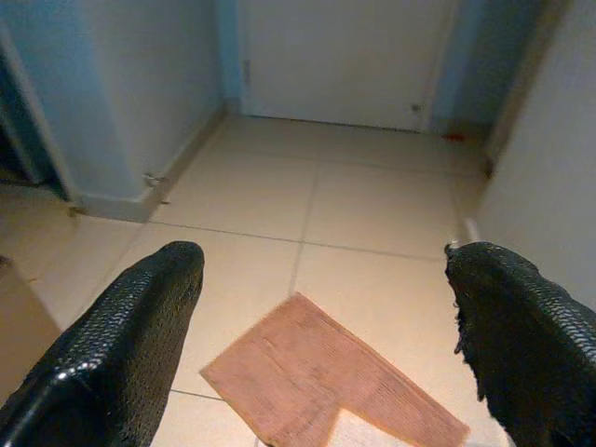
<question>Estimate the distance between the camera and the spot at pixel 88,117. Report lengths in cm. Leave out the unit.</question>
<answer>102.4</answer>
<question>Which is the far one, the spot at pixel 393,418 or the spot at pixel 473,235?</question>
<answer>spot at pixel 473,235</answer>
<question>the spot at pixel 40,65 vs the spot at pixel 370,433, which is further away</question>
<answer>spot at pixel 40,65</answer>
<question>Give me the depth of the spot at pixel 357,324. Report lengths in cm. Leave out the unit.</question>
<answer>96.2</answer>
<question>I'd like the distance from the camera to the spot at pixel 531,127. Report lengths in cm. Leave out the unit.</question>
<answer>89.4</answer>
<question>Straight-line distance, the spot at pixel 357,324 to the spot at pixel 40,65? Report lengths in cm. Leave out the unit.</question>
<answer>103.3</answer>
